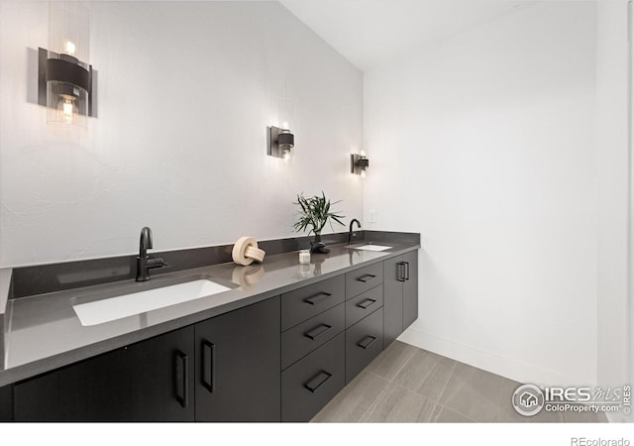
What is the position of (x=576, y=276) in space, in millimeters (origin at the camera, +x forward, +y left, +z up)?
(1768, -1747, -357)

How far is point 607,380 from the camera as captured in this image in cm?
147

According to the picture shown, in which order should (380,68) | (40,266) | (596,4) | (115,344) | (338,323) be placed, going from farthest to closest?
1. (380,68)
2. (596,4)
3. (338,323)
4. (40,266)
5. (115,344)

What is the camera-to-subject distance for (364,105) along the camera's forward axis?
9.36 feet

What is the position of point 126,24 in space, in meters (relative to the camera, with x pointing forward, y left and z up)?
(1.20, 0.87, 0.91)

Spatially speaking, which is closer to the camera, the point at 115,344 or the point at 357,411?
the point at 115,344

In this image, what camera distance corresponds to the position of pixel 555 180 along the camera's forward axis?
183 centimetres

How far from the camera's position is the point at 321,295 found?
4.25ft

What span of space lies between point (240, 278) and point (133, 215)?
57 cm

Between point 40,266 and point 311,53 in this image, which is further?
point 311,53

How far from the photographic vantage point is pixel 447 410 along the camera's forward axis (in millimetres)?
1617

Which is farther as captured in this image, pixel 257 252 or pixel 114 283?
pixel 257 252

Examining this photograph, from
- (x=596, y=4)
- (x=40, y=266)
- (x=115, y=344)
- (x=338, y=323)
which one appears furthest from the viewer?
(x=596, y=4)

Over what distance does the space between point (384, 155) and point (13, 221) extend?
8.47 ft

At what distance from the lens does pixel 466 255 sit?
2209 mm

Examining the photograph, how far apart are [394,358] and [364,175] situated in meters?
1.75

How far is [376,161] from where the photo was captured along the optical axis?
274 cm

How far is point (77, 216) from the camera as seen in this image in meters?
1.06

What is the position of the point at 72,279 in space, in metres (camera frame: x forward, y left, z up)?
(1.04, 0.97, -0.23)

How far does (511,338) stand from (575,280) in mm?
599

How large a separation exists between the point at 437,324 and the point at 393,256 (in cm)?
89

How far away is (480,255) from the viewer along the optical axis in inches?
84.3

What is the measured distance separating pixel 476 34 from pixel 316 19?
1317 mm
